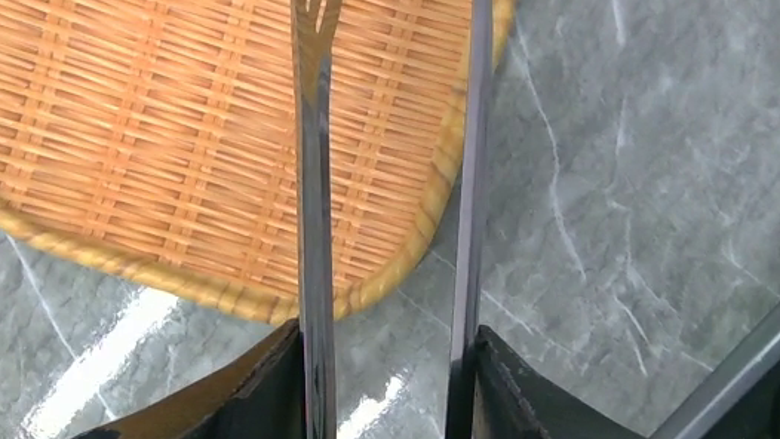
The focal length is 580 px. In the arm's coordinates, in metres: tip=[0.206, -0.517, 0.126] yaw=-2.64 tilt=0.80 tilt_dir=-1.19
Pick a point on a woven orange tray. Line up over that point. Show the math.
Woven orange tray: pixel (116, 74)
Going straight down, the gripper lands at: (375, 290)
Offset right in the image: about -0.102 m
Offset up in the image: about 0.084 m
Image right, in the arm's axes = (cos(yaw), sin(yaw)) = (cos(-2.64), sin(-2.64)) = (-0.877, -0.481)
Image up, in the arm's axes = (-sin(yaw), cos(yaw)) = (0.481, -0.877)
Move = offset right * image right + offset up * image up = -0.102 * (-0.877, -0.481) + 0.084 * (0.481, -0.877) = (0.130, -0.025) m
Goal = tip + move = (0.206, -0.517) + (0.130, -0.025) = (0.336, -0.542) m
Distance to move = sqrt(0.130^2 + (-0.025)^2) = 0.132 m
Lined up to begin with (within 0.02 m)? 0.132 >= 0.02, so no
